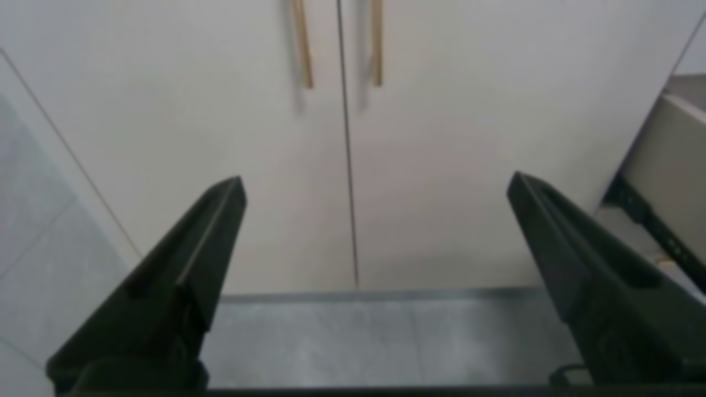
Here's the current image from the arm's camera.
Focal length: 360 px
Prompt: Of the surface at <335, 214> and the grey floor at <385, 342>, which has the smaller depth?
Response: The surface at <335, 214>

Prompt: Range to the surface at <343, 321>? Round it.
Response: Approx. 75 cm

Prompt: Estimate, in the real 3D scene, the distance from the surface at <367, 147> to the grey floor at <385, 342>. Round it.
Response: Approx. 43 cm

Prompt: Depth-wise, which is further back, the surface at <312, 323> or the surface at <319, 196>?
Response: The surface at <312, 323>

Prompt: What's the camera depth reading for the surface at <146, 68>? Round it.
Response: Approx. 39 cm

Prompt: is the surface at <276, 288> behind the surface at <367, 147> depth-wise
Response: Yes

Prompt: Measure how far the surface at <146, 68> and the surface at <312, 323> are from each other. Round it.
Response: Approx. 55 cm

